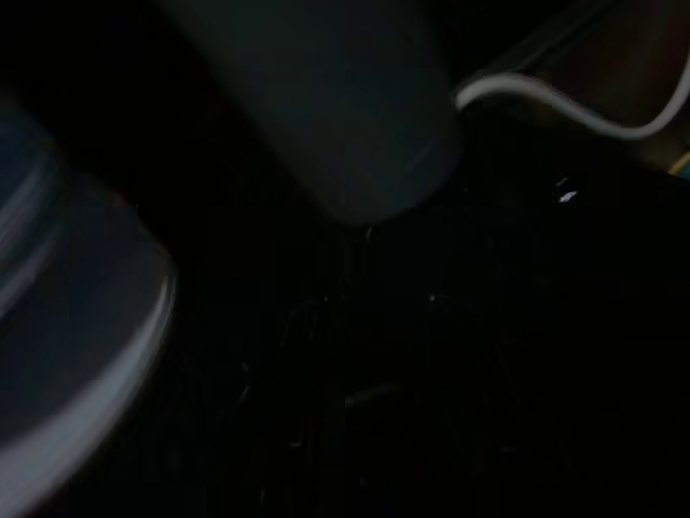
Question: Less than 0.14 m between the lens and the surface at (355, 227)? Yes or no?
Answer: No

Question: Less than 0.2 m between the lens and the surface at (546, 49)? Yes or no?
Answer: No

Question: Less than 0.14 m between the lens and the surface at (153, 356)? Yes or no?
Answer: No

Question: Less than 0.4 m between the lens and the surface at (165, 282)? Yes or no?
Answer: Yes

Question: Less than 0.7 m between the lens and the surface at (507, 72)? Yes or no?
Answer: Yes

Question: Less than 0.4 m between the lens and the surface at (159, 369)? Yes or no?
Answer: Yes

